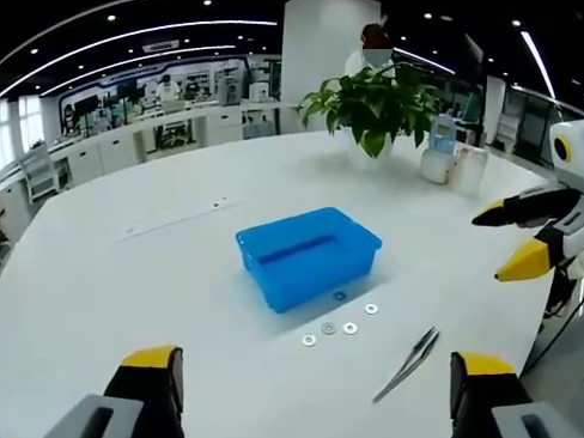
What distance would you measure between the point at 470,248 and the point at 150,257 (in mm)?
600

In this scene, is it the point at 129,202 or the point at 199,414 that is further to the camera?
the point at 129,202

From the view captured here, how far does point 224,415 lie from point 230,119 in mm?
2762

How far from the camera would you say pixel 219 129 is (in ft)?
8.351

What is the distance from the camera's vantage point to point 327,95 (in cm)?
63.5

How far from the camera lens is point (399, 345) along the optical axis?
0.815 ft

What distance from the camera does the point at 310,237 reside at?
0.415 meters

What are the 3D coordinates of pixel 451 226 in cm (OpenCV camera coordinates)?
(33.8, 1.5, 45.9)

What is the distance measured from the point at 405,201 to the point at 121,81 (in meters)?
5.285

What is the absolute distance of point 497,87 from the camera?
10.524 feet

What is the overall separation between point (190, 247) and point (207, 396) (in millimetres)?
276

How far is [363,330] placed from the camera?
0.895 feet

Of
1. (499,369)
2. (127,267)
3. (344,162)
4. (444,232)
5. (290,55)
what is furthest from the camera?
(290,55)

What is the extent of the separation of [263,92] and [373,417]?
345.3 centimetres

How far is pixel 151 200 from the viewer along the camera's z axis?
1.980 ft

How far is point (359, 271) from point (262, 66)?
474.4 cm

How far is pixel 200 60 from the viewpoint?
3866 mm

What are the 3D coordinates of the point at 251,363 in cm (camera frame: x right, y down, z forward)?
(-4.7, 15.7, 24.2)

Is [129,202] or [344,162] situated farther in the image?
[344,162]

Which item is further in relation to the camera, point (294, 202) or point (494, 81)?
point (494, 81)

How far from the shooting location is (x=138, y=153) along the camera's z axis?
231.4 centimetres

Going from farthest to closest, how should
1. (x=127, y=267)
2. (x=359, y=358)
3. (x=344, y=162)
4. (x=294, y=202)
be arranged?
(x=344, y=162) > (x=294, y=202) > (x=127, y=267) > (x=359, y=358)

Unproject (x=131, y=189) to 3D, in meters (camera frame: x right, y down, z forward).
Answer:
(-0.514, -0.095, 0.680)
